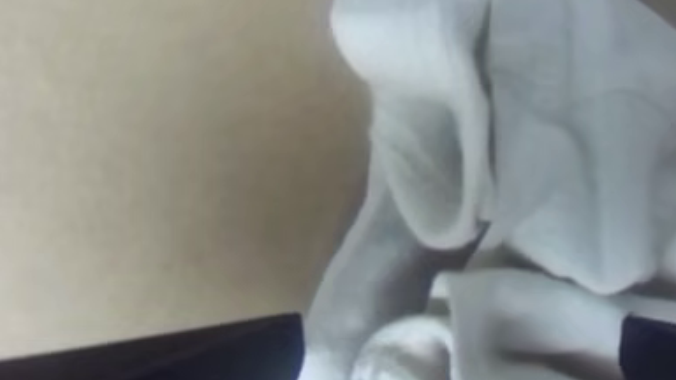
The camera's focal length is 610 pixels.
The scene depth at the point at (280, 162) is 5 inches.
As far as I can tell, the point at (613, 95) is 5 inches from the camera.
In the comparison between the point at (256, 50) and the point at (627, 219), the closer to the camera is the point at (627, 219).
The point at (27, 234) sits 4 inches from the camera.
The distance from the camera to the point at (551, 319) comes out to 4 inches.
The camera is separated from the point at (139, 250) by 5 inches.
